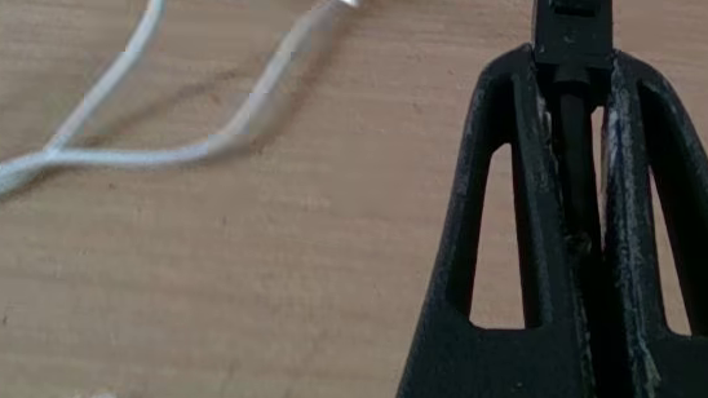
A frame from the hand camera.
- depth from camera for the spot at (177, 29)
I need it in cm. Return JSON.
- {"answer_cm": 24.4}
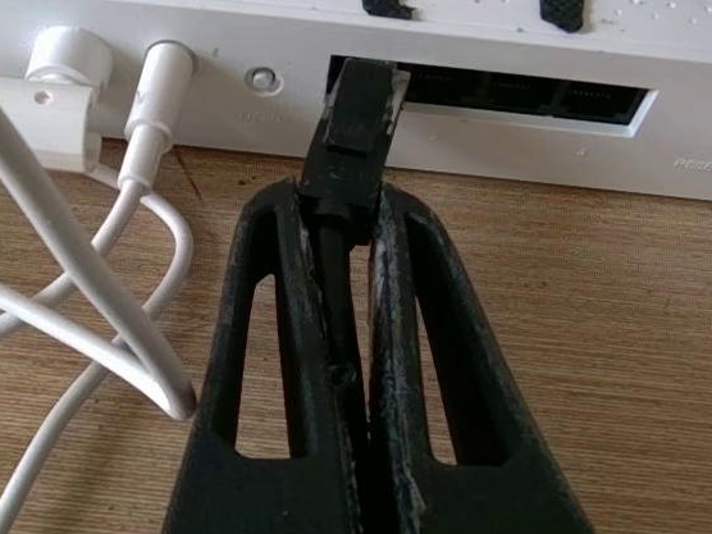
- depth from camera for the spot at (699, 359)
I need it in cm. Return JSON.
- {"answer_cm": 14.2}
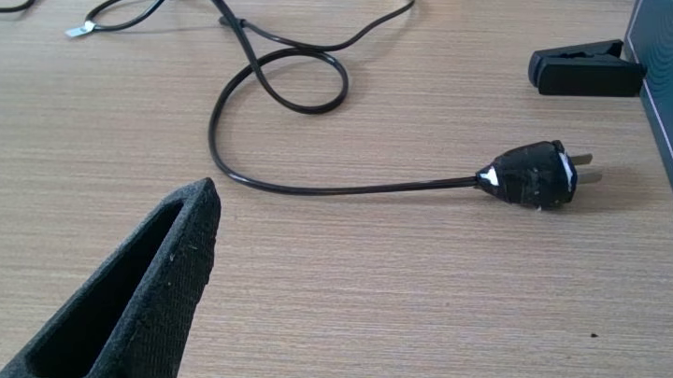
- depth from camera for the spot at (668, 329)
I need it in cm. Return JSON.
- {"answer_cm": 22.0}
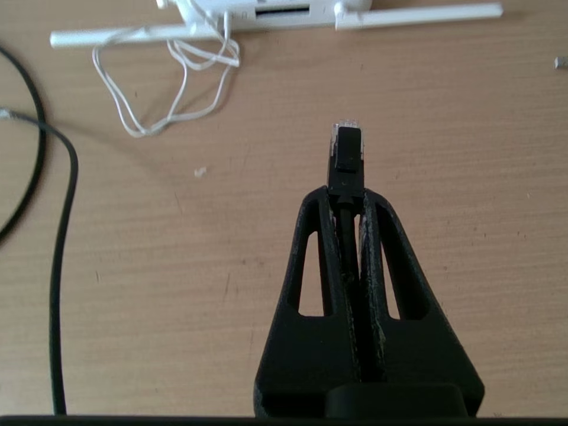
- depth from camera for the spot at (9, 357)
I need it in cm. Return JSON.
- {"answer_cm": 30.9}
